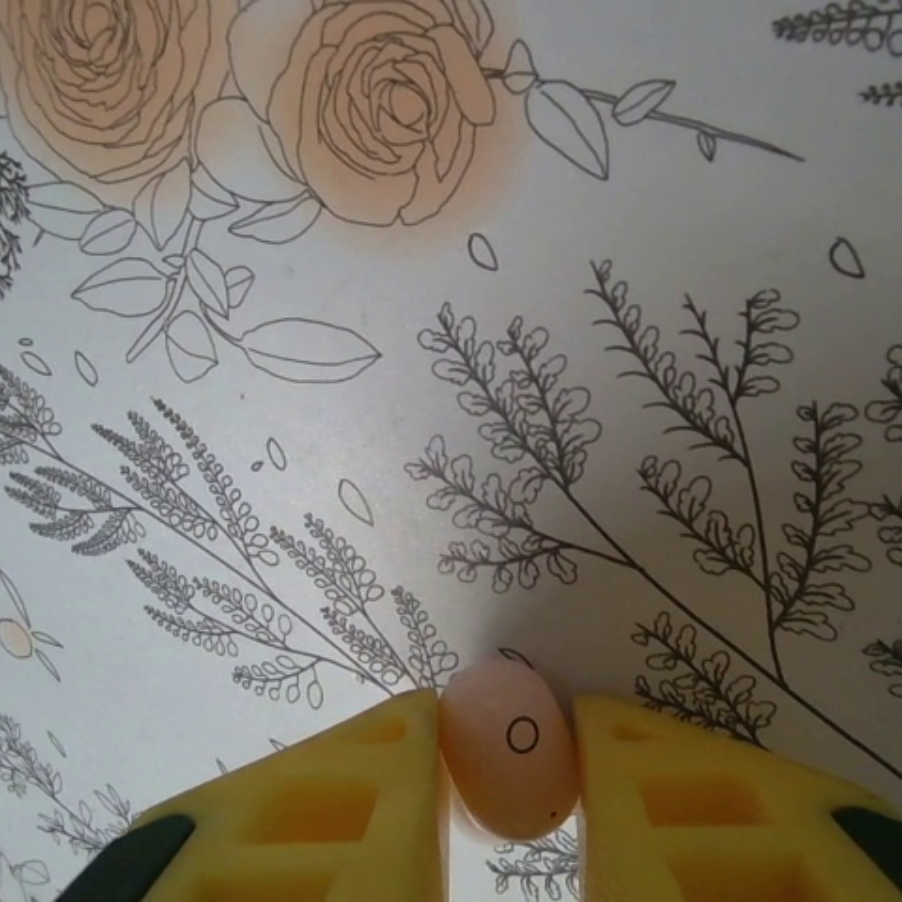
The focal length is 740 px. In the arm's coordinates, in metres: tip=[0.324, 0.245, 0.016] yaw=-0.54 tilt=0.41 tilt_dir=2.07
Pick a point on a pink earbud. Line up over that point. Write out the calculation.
Pink earbud: pixel (506, 762)
Going straight down, the gripper lands at: (510, 730)
Gap right in the picture ≈ 0.001 m
Gap up in the picture ≈ 0.002 m
Picture right, in the arm's axes = (cos(yaw), sin(yaw)) = (cos(-0.54), sin(-0.54)) = (0.858, -0.514)
Picture up, in the arm's axes = (-sin(yaw), cos(yaw)) = (0.514, 0.858)
Move = gap right × picture right + gap up × picture up = 0.001 × (0.858, -0.514) + 0.002 × (0.514, 0.858) = (0.002, 0.001) m
New position = tip + move = (0.324, 0.245) + (0.002, 0.001) = (0.326, 0.246) m
Distance to move = √(0.002² + 0.001²) = 0.002 m
Lined up before moving (within 0.02 m)? 0.002 < 0.02, so yes
